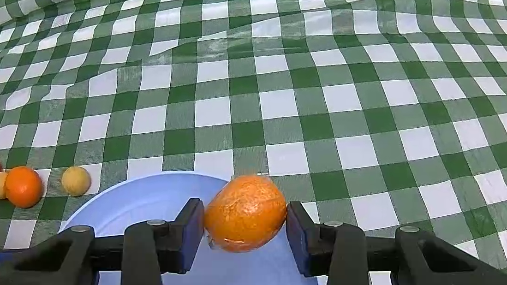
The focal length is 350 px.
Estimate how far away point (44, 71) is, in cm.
39.6
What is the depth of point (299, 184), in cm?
27.5
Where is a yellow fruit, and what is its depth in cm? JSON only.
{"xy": [75, 179], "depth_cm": 27.5}
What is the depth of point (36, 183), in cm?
27.5
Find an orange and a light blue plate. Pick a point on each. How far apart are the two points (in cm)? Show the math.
Orange: pixel (247, 212), depth: about 13.2 cm
Light blue plate: pixel (265, 274), depth: about 22.1 cm
Gap in the image plane: about 6.9 cm
Depth gap = 22.1 - 13.2 = 8.9 cm
Distance = sqrt(gap in the image plane^2 + depth gap^2) = sqrt(6.9^2 + 8.9^2) = 11.3 cm
